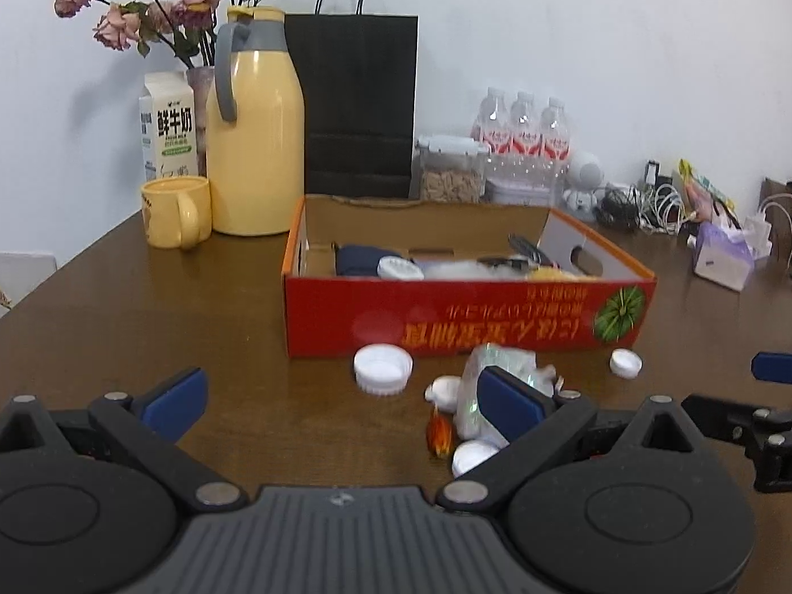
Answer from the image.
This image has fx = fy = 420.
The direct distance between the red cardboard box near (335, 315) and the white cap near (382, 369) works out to 2.0 inches.
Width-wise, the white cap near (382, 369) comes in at 1.6 inches.
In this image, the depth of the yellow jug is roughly 19.8 inches.
